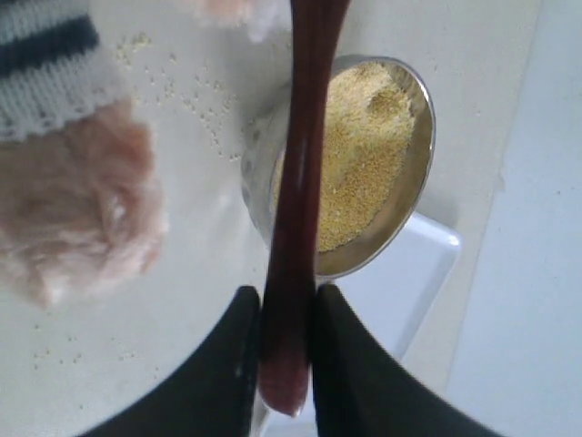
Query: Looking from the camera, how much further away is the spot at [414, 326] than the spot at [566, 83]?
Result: 7.7 centimeters
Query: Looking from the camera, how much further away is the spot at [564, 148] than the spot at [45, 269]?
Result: 36.4 centimeters
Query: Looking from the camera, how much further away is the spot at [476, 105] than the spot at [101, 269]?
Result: 33.6 centimeters
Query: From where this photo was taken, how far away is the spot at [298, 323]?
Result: 10.7 centimeters
